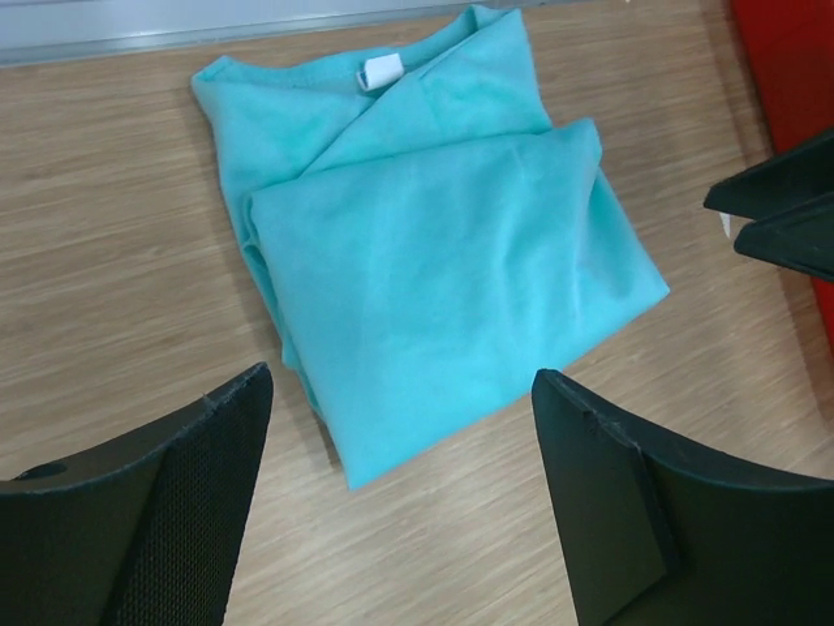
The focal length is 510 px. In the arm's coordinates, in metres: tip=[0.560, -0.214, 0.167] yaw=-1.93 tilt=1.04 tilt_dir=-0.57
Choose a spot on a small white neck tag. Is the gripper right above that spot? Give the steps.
Small white neck tag: at (379, 72)
Spot straight below the gripper: (332, 380)
Offset right in the image ≈ 0.025 m
Offset up in the image ≈ 0.175 m
Image right, in the arm's axes = (cos(yaw), sin(yaw)) = (cos(-1.93), sin(-1.93)) = (-0.352, -0.936)
Image up, in the arm's axes = (-sin(yaw), cos(yaw)) = (0.936, -0.352)
Move = offset right × image right + offset up × image up = 0.025 × (-0.352, -0.936) + 0.175 × (0.936, -0.352) = (0.155, -0.085) m
New position = tip + move = (0.560, -0.214) + (0.155, -0.085) = (0.715, -0.299) m
Length of the move = √(0.155² + (-0.085)²) = 0.177 m
Lined up (within 0.02 m)? 0.177 ≥ 0.02, so no
